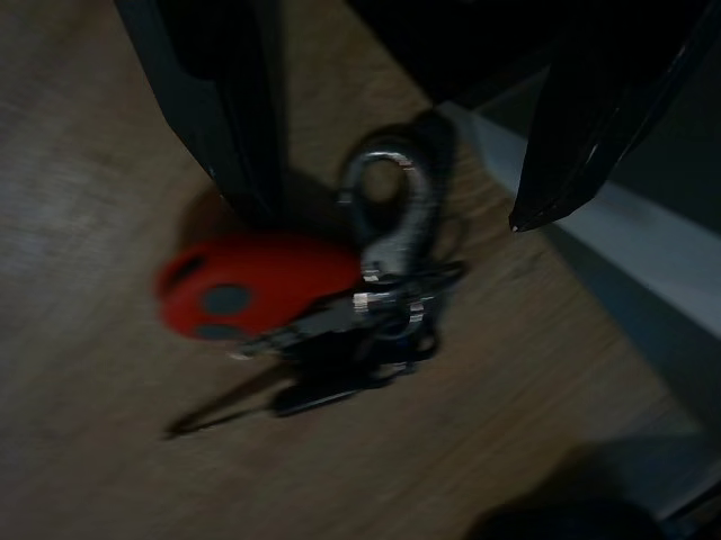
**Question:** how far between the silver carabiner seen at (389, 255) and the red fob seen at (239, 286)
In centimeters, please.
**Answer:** 4.0 centimeters

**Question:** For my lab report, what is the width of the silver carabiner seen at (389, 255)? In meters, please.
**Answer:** 0.022 meters

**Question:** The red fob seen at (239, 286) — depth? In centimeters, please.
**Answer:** 9.9 centimeters

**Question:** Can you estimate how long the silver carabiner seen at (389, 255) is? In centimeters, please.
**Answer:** 3.6 centimeters

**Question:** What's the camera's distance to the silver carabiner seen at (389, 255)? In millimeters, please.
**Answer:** 119 millimeters

